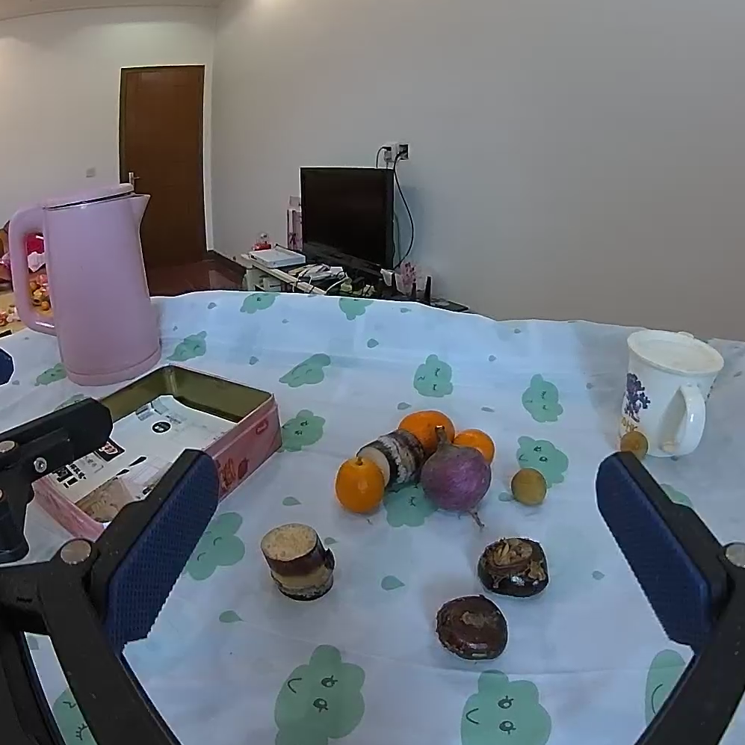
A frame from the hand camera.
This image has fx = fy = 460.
Operator: Look at the purple fruit seen at [455, 478]: is the pink kettle to its left or its right in the photo?
Robot: left
Operator: Picture-wise, is the pink kettle up or down from the purple fruit seen at [455, 478]?
Robot: up
Operator: to bring the purple fruit seen at [455, 478] to the pink kettle, closer to camera or farther from camera?
Robot: farther
Operator: Is the purple fruit seen at [455, 478] too wide to grasp if the fingers open to 110 mm?
Robot: no
